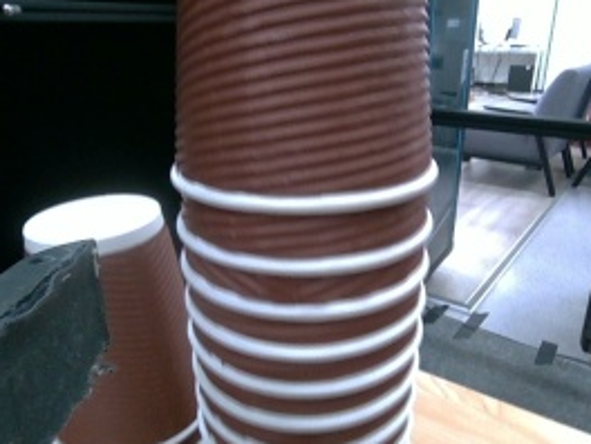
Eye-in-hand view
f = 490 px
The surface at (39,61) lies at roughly 92cm from the camera.
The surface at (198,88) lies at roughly 14cm from the camera.
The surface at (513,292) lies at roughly 197cm from the camera.
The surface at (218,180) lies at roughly 14cm from the camera.
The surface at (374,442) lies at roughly 17cm from the camera.
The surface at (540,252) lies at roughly 231cm from the camera.
